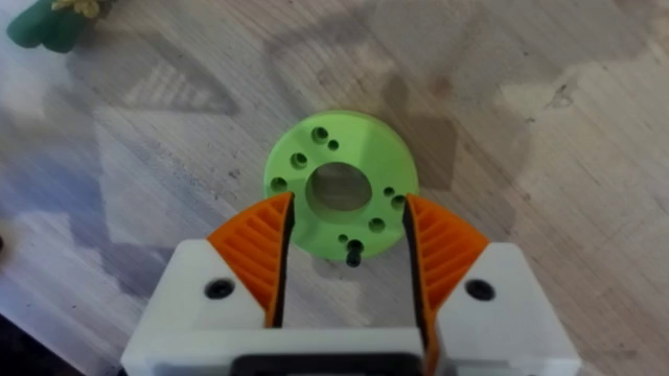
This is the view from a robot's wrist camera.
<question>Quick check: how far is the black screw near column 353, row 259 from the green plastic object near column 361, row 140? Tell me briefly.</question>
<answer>7.1 centimeters</answer>
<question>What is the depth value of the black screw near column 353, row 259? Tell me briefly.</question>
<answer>Somewhere near 22.6 centimeters.</answer>
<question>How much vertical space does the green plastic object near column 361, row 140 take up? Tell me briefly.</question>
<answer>I'd say 2.0 centimeters.</answer>
